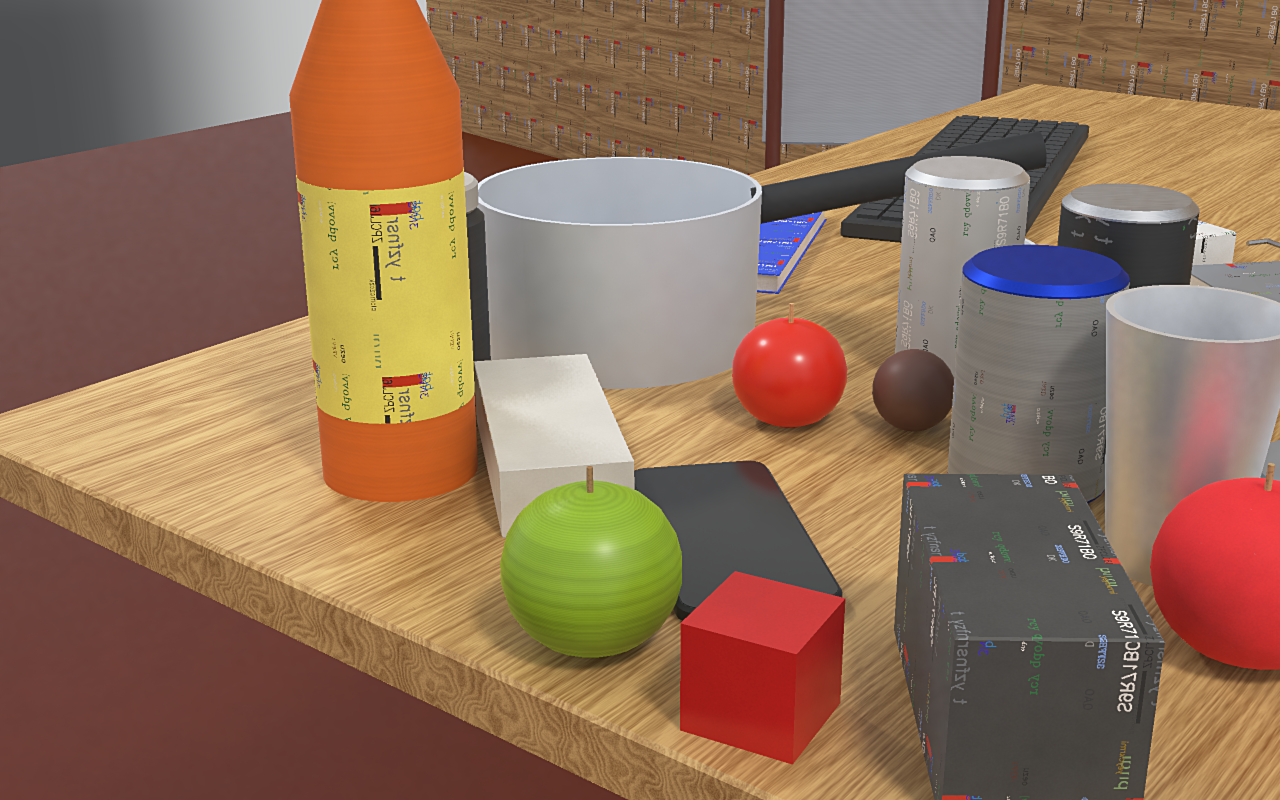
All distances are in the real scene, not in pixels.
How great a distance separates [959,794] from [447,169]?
35.5 cm

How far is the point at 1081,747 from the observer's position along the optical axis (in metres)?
0.479

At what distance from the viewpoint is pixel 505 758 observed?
193.6 centimetres

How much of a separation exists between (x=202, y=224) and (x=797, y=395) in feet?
12.796

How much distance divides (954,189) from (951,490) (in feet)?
0.911

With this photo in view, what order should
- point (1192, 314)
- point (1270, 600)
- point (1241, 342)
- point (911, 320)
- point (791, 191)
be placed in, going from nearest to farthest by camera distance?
point (1270, 600) < point (1241, 342) < point (1192, 314) < point (911, 320) < point (791, 191)

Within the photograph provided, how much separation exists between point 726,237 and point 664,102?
12.858 feet

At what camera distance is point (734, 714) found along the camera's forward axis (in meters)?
0.528

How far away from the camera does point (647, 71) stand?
15.460 ft

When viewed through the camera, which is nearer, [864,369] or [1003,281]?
[1003,281]

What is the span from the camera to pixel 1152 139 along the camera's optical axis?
147.6 centimetres

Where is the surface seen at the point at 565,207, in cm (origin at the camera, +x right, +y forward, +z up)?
(-4.8, 97.9, 12.3)

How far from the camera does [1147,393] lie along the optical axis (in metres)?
0.607

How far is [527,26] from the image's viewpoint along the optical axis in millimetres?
5151

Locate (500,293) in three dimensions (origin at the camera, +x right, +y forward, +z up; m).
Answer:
(-0.080, 0.871, 0.061)

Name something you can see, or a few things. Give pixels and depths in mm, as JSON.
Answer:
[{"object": "ball", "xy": [913, 390], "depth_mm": 773}]

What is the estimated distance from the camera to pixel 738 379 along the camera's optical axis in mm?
790

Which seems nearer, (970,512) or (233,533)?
(970,512)
